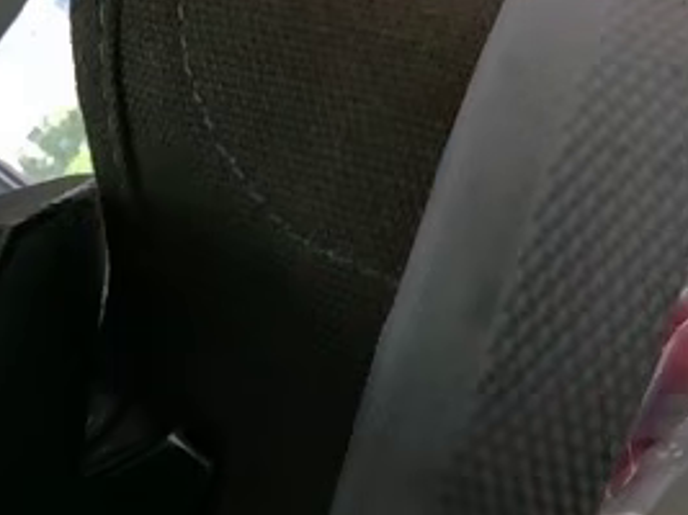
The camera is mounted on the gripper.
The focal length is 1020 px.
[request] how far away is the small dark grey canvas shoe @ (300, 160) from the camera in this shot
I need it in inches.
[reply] 3.6in
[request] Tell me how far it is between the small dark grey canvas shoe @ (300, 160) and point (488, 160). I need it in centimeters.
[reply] 1.9cm
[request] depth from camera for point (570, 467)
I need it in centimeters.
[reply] 7.5cm
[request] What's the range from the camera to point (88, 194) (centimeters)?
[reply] 9.7cm
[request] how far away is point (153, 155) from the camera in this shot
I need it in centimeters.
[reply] 9.5cm
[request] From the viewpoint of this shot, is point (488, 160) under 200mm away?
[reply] Yes
